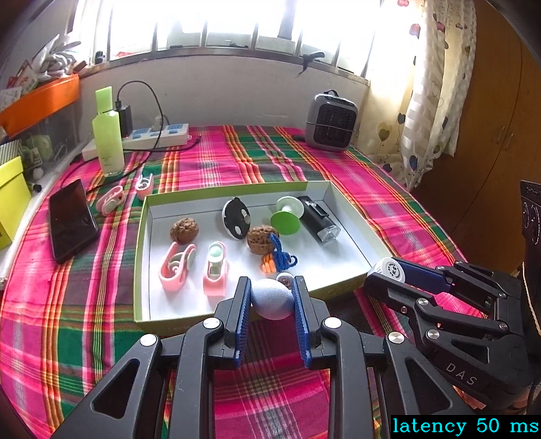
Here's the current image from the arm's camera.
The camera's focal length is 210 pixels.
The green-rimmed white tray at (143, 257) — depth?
Roughly 163 mm

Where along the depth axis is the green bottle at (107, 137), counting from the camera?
Roughly 240 mm

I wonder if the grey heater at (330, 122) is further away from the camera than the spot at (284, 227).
Yes

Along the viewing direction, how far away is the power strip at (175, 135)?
Roughly 367 mm

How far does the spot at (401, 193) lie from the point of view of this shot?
Roughly 384 mm

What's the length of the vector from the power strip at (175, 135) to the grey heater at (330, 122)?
Roughly 331 mm

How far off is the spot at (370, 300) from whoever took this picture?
Roughly 189 mm

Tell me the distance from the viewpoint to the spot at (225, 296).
Roughly 172 mm

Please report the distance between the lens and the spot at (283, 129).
Roughly 539 mm

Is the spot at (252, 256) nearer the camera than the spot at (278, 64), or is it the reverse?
The spot at (252, 256)

